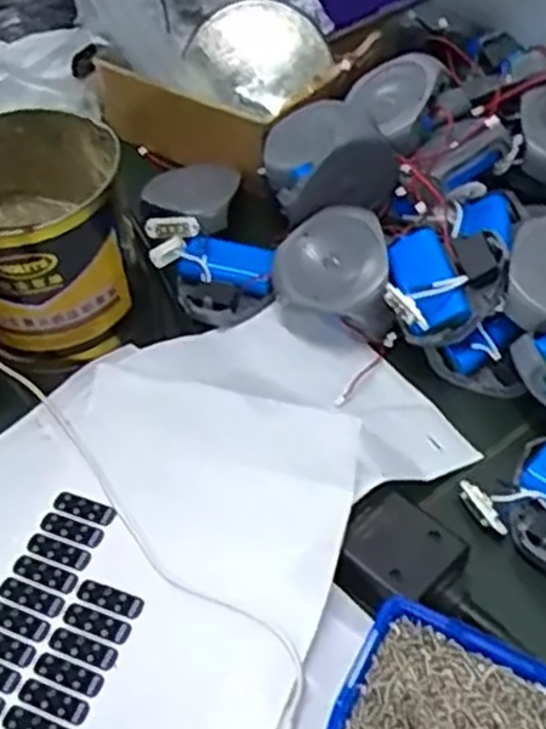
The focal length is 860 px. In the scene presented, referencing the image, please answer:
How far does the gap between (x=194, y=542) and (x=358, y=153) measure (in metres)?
0.26

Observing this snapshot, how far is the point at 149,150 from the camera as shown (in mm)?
662

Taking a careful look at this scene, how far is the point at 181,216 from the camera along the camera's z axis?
0.59m

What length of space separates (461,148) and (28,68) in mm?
350

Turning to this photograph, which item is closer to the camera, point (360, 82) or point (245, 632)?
point (245, 632)

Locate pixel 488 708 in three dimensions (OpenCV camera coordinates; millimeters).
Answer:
(96, 154, 386)

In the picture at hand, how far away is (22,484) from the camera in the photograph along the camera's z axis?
1.644 ft

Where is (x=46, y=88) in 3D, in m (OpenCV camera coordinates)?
(-0.177, -0.216, 0.671)

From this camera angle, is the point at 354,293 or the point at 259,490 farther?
the point at 354,293

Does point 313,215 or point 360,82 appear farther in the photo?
point 360,82

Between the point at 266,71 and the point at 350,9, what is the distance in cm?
10.3

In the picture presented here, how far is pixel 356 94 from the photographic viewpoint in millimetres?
610

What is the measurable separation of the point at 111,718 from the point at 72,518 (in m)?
0.12

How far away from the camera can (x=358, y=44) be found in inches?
25.78

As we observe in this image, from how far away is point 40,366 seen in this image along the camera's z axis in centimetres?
54.5

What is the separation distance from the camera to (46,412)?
20.83 inches

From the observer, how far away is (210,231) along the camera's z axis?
591 mm

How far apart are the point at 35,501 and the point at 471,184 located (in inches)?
13.44

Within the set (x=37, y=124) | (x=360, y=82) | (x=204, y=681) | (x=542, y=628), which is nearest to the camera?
(x=204, y=681)

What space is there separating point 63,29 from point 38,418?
1.120 feet

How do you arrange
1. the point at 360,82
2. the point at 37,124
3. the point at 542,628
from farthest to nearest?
the point at 360,82 → the point at 37,124 → the point at 542,628

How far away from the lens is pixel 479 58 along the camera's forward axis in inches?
27.09

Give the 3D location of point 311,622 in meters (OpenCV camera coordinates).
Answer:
(0.019, 0.129, 0.425)
